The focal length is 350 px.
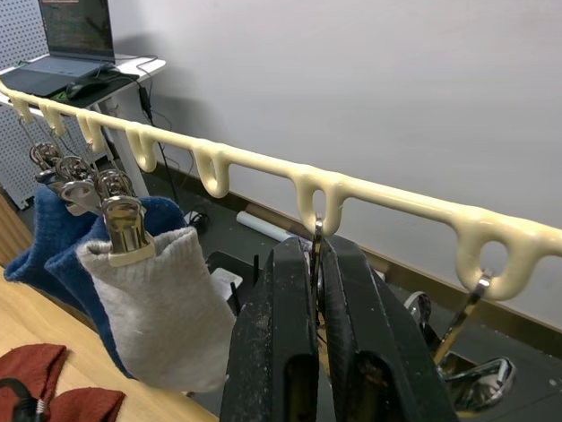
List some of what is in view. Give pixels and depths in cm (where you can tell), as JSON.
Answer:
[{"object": "small metal clip", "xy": [318, 237], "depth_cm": 9.5}, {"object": "grey sock", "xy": [159, 299]}]

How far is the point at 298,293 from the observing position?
0.230 ft

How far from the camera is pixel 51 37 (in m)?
1.11

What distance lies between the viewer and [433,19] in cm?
65.1

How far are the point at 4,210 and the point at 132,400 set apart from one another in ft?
0.94

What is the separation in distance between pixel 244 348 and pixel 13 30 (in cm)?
152.7

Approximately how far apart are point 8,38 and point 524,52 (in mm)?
1466

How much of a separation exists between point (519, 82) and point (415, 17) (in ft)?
0.75

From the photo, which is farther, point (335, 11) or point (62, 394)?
point (335, 11)

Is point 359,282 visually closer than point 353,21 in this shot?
Yes

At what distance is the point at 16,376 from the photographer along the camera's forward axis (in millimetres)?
322

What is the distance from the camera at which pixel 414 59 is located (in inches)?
28.03

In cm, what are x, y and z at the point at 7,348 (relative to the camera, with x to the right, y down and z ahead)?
(-28.0, 14.1, 35.4)

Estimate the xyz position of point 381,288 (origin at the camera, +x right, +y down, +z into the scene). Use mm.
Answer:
(22, 17, 76)

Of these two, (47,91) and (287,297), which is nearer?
(287,297)

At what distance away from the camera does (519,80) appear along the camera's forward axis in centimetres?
63.1

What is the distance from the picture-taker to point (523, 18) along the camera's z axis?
1.899 feet

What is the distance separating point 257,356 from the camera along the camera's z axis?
6.2 cm
